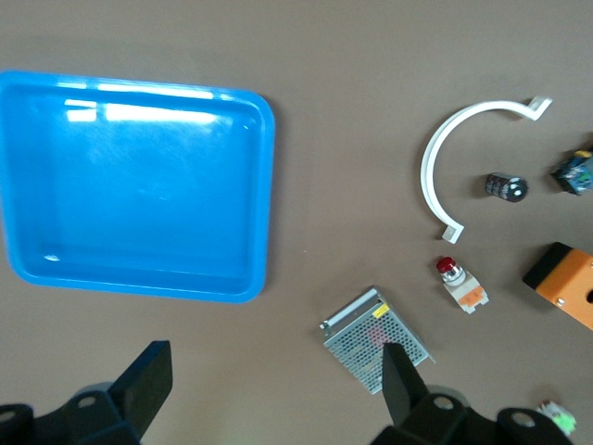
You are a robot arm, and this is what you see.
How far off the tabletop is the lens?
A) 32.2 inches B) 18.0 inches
B
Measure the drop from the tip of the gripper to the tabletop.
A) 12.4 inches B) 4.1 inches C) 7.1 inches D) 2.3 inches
A
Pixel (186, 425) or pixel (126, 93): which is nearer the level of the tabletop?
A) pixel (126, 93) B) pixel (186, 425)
B
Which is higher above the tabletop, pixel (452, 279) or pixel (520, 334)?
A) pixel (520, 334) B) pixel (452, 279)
B
